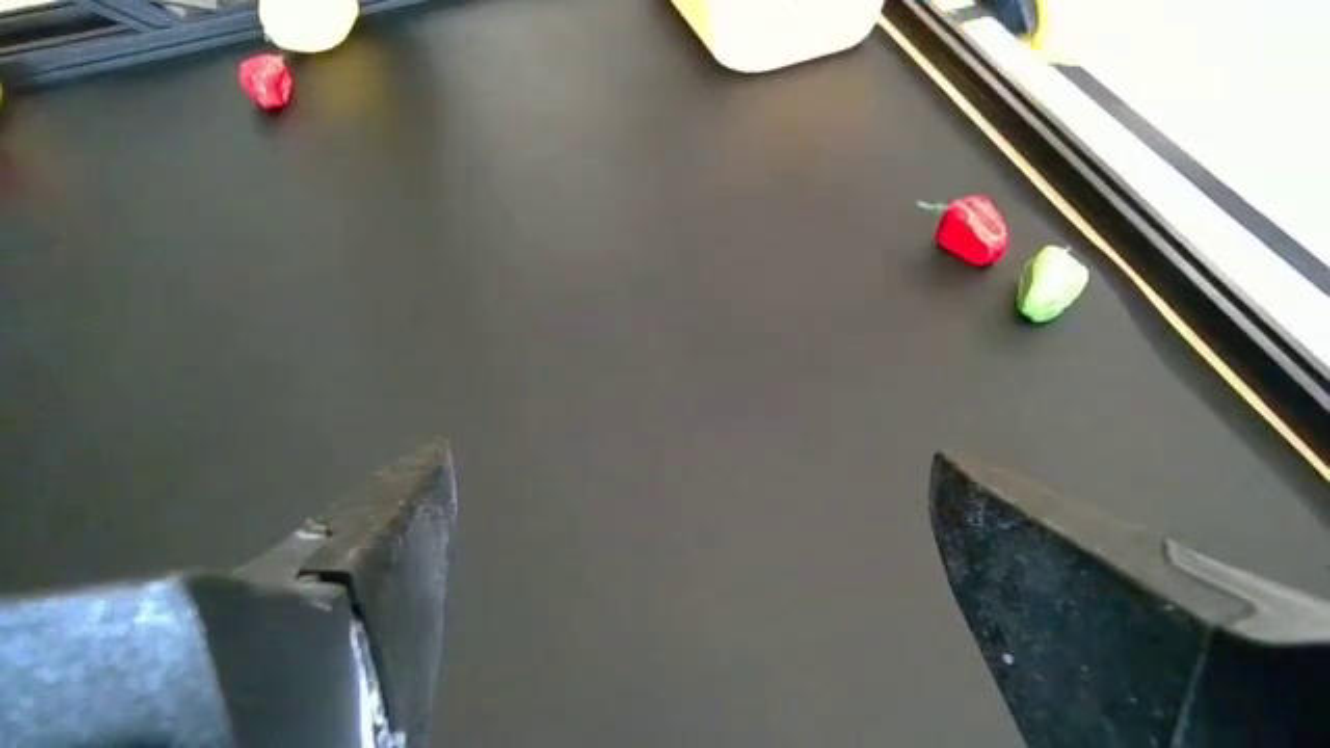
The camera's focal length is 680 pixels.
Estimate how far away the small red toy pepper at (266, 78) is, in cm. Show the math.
Real size ≈ 3.7 cm
Opposite edges: (266, 55), (266, 109)
Size in pixels = 109 − 55 = 54 px
Depth = focal length × real size ÷ size in pixels = 680 × 3.7 ÷ 54 = 46.6 cm
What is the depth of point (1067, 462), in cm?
30.2
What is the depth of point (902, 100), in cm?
44.0
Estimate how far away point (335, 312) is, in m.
0.358
